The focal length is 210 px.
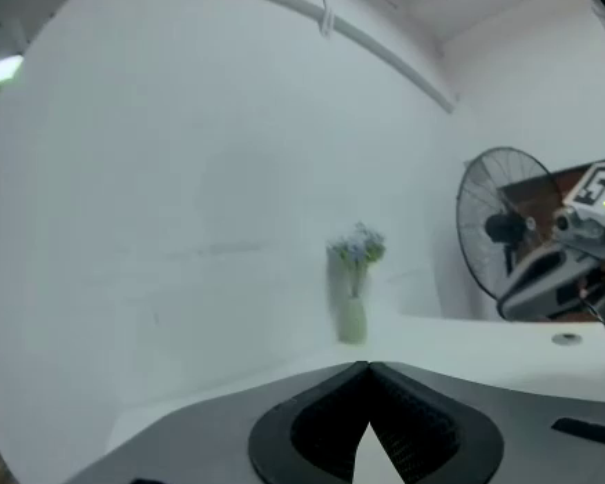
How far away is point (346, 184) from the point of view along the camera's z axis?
2.096ft

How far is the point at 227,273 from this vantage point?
0.448 metres

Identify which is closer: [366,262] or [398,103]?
[366,262]

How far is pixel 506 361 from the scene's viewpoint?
211 mm

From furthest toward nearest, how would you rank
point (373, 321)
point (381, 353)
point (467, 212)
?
1. point (467, 212)
2. point (373, 321)
3. point (381, 353)

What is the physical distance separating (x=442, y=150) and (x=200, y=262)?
1374 mm

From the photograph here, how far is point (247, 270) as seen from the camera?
468 millimetres

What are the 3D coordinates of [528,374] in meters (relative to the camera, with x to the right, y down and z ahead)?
(0.327, 0.202, 0.157)

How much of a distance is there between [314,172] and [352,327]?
43.7 centimetres

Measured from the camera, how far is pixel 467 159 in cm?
120.8

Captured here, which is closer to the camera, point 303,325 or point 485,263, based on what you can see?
point 303,325

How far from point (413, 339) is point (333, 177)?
1.674 feet

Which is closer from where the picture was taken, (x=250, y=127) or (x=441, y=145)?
(x=250, y=127)

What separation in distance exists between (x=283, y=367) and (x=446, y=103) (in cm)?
194.4

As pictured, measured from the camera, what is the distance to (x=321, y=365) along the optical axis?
0.414 meters

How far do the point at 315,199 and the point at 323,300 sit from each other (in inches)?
10.79

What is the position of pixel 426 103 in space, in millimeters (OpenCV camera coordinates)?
(756, -962, 1099)

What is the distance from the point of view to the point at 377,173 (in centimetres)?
71.8

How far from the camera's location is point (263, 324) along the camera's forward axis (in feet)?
1.493

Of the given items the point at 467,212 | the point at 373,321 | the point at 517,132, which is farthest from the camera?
the point at 517,132

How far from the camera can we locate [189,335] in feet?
1.278

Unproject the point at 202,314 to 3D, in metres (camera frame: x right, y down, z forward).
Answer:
(-0.207, 0.140, 0.409)

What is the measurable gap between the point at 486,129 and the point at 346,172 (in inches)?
56.96
